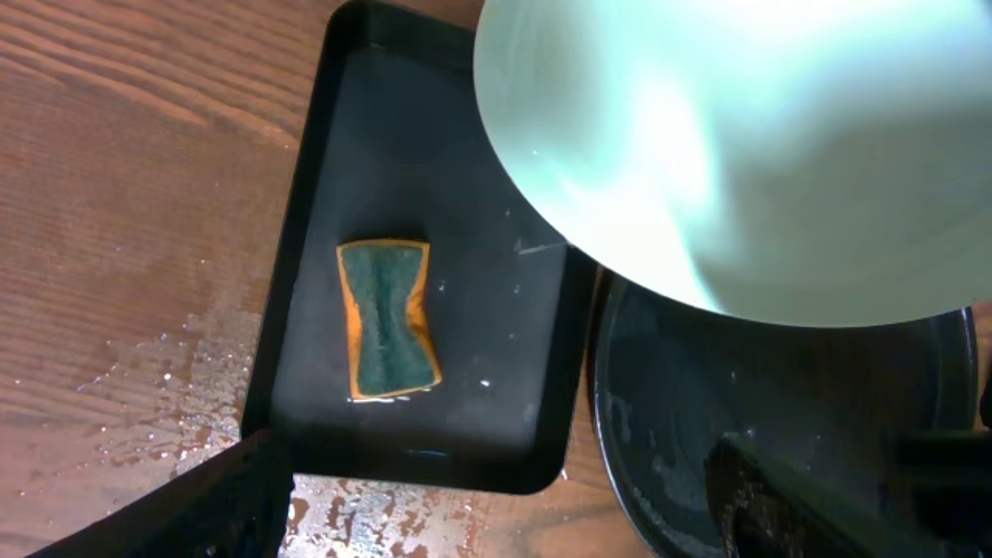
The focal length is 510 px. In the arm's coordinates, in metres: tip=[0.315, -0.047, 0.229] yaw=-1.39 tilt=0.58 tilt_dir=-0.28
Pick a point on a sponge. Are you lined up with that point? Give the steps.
Sponge: at (394, 369)
Where the gripper would land: (396, 356)
Error right in the image ~ -0.002 m
Error up in the image ~ -0.009 m
Image right, in the arm's axes = (cos(yaw), sin(yaw)) = (cos(-1.39), sin(-1.39)) = (0.180, -0.984)
Image up, in the arm's axes = (-sin(yaw), cos(yaw)) = (0.984, 0.180)
Move = error right * image right + error up * image up = -0.002 * (0.180, -0.984) + (-0.009) * (0.984, 0.180) = (-0.009, 0.000) m
Goal = tip + move = (0.315, -0.047) + (-0.009, 0.000) = (0.306, -0.047) m
Length of the move = sqrt((-0.009)**2 + 0.000**2) = 0.009 m
Lined up (within 0.02 m)? 0.009 < 0.02, so yes
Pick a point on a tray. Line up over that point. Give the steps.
Tray: at (400, 177)
Where the gripper would land: (396, 356)
Error right in the image ~ 0.001 m
Error up in the image ~ 0.113 m
Image right, in the arm's axes = (cos(yaw), sin(yaw)) = (cos(-1.39), sin(-1.39)) = (0.180, -0.984)
Image up, in the arm's axes = (-sin(yaw), cos(yaw)) = (0.984, 0.180)
Move = error right * image right + error up * image up = 0.001 * (0.180, -0.984) + 0.113 * (0.984, 0.180) = (0.111, 0.019) m
Goal = tip + move = (0.315, -0.047) + (0.111, 0.019) = (0.426, -0.028) m
Length of the move = sqrt(0.111**2 + 0.019**2) = 0.113 m
Lined up before the move (within 0.02 m)? 0.113 >= 0.02, so no
